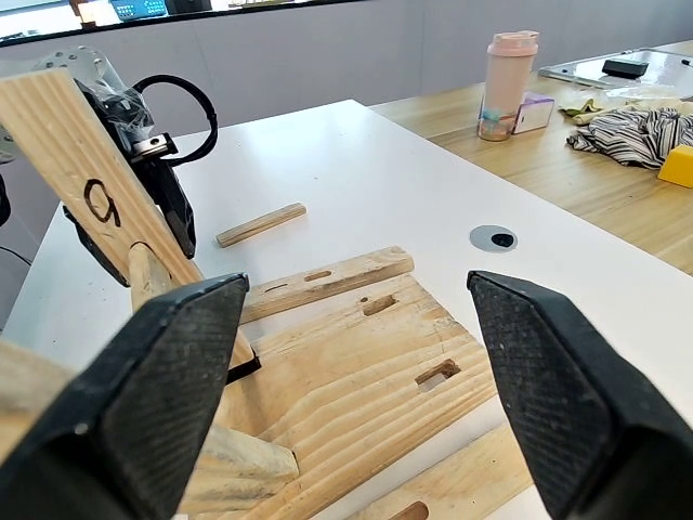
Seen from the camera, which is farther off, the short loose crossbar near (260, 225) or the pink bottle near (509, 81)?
The pink bottle

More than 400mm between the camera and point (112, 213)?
No

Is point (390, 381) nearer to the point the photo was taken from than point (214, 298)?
No

